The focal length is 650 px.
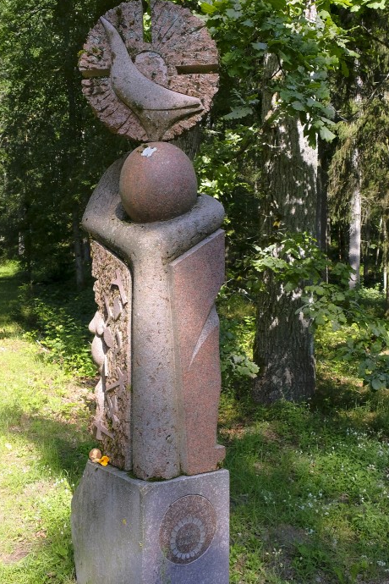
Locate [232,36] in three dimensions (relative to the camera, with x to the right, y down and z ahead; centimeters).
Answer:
(28, -191, 494)

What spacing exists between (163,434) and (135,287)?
80 cm

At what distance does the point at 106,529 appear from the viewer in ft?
11.9

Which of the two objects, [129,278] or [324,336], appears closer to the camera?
[129,278]

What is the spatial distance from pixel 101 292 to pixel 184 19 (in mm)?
1610

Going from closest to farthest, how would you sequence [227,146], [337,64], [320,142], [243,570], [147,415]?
1. [147,415]
2. [243,570]
3. [337,64]
4. [227,146]
5. [320,142]

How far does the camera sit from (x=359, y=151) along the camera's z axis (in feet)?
42.0

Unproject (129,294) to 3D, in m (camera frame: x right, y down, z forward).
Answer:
(-0.35, 0.02, 3.58)

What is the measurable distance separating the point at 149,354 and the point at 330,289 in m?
2.15

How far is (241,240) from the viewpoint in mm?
7398

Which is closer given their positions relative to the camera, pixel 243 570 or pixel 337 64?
pixel 243 570

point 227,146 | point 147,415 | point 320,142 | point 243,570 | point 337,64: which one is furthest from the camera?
point 320,142

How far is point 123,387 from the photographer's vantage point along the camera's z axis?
360 centimetres

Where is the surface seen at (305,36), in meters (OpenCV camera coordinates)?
(0.79, -1.80, 4.66)

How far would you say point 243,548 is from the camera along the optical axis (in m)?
4.38

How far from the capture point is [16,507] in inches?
198

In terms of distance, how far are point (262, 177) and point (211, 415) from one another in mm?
5224

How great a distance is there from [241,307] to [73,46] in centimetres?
652

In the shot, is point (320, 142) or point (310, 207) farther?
point (320, 142)

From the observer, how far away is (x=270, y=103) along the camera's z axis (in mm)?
7572

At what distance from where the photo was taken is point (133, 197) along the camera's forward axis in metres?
3.54

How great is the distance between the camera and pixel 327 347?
11.3 metres

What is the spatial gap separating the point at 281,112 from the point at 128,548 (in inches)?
168
